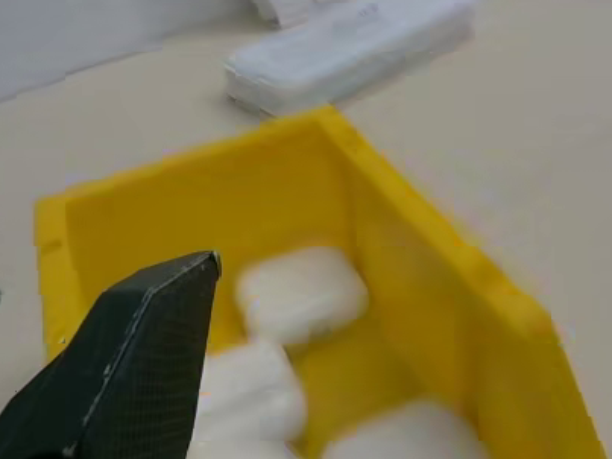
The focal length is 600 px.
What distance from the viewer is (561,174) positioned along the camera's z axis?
1.089 ft

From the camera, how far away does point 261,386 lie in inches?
8.76

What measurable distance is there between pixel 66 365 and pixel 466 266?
0.12 metres

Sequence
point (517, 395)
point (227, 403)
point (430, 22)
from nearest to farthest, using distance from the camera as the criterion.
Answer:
point (517, 395) → point (227, 403) → point (430, 22)

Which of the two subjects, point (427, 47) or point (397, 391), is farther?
point (427, 47)

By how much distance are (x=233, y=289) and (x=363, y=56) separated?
26.0 centimetres

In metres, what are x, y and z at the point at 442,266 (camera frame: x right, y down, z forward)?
(0.042, 0.011, 0.178)

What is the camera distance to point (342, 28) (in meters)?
0.50

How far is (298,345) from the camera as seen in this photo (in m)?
0.25

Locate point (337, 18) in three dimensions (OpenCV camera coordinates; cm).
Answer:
(2.9, -18.4, 51.8)

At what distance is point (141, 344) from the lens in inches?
2.72

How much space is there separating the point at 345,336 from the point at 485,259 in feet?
0.33

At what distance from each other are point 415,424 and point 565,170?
208 millimetres

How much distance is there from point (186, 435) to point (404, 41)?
1.469ft

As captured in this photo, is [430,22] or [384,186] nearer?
[384,186]

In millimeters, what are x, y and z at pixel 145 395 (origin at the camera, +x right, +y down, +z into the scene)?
(-18, 19, 69)

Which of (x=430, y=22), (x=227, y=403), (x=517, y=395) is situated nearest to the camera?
(x=517, y=395)

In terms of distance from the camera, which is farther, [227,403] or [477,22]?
[477,22]

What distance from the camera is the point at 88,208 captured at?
0.25 metres

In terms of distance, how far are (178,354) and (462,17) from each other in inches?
19.58

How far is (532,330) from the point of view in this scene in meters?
0.14

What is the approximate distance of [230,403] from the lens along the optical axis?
0.22 meters

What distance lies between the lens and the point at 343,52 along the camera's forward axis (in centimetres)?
46.5
